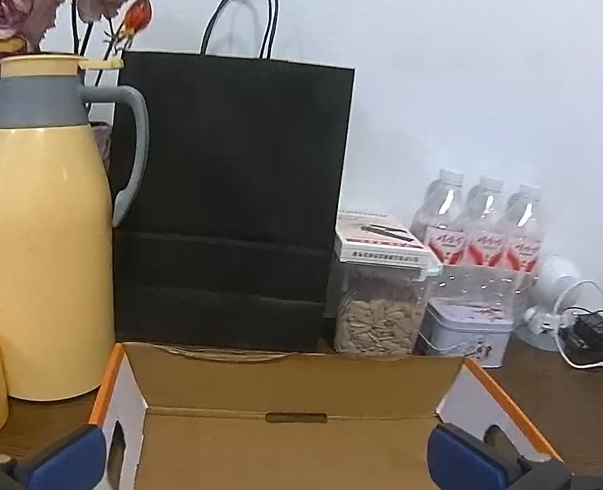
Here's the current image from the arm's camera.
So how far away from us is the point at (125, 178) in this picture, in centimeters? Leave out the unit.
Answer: 52.9
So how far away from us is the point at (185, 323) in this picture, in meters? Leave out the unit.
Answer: 0.571
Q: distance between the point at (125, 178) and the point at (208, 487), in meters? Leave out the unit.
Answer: 0.338
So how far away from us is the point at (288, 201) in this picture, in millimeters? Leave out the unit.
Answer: 547
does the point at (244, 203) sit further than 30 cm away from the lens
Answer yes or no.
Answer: Yes.
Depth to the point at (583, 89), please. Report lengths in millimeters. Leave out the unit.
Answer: 660
